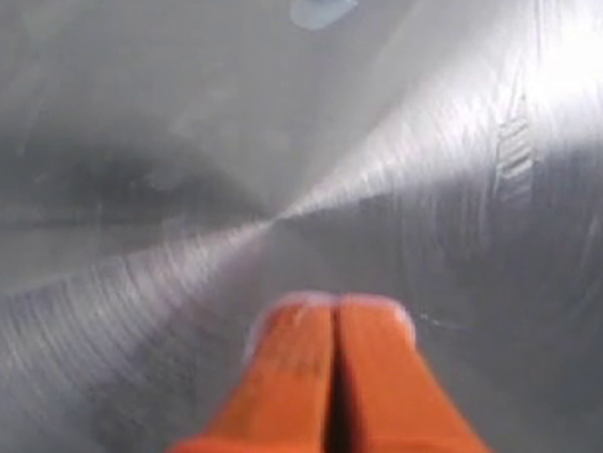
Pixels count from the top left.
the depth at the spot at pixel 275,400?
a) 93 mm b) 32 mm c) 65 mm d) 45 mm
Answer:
a
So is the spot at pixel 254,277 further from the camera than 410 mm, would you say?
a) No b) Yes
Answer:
a
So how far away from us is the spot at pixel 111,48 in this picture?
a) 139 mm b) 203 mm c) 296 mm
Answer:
b
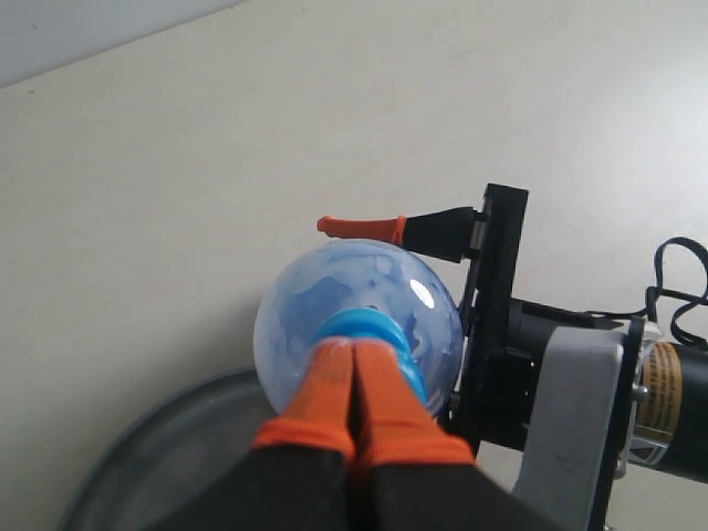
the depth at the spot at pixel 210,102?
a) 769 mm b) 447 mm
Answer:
b
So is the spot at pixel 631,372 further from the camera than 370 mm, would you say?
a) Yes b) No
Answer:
b
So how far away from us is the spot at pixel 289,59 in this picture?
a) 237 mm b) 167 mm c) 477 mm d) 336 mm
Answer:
c
